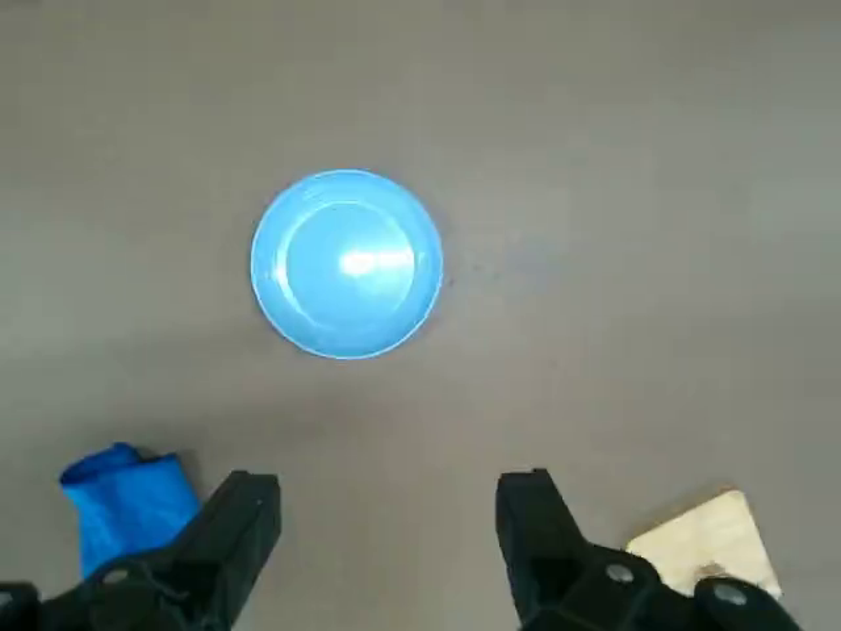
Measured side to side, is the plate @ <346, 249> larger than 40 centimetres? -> No.
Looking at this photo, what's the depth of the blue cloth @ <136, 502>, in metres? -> 0.516 metres.
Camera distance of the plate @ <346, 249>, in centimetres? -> 54.2 centimetres.
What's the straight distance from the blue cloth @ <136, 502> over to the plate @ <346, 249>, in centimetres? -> 33.9 centimetres.
